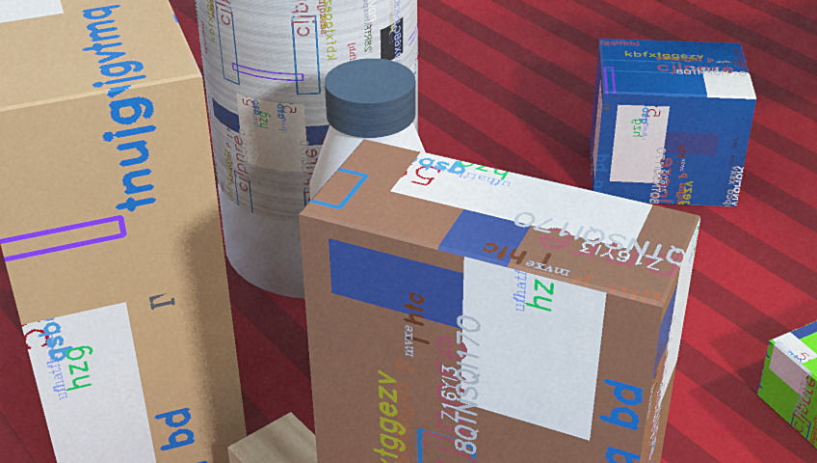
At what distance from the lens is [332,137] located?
1.336 ft

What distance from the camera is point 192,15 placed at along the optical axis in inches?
29.13

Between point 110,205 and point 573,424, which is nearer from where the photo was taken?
point 573,424

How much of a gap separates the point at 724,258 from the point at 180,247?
0.870 feet

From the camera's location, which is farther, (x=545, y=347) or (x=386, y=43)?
(x=386, y=43)

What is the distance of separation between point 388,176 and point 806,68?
17.48 inches

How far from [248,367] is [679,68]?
0.239 m

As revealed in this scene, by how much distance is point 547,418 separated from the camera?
0.986 ft

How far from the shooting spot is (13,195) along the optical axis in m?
0.353

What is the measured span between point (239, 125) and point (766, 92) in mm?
318

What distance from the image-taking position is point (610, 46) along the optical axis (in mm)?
577

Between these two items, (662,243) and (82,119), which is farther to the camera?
(82,119)

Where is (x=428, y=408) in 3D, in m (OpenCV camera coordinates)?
(0.005, 0.046, 0.316)

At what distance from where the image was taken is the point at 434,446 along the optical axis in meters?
0.324

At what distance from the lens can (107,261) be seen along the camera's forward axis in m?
0.377

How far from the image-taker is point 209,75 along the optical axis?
48.4 centimetres

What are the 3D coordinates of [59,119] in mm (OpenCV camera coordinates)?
(-99, -32, 345)

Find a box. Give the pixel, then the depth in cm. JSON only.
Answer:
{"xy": [671, 122], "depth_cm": 54.9}
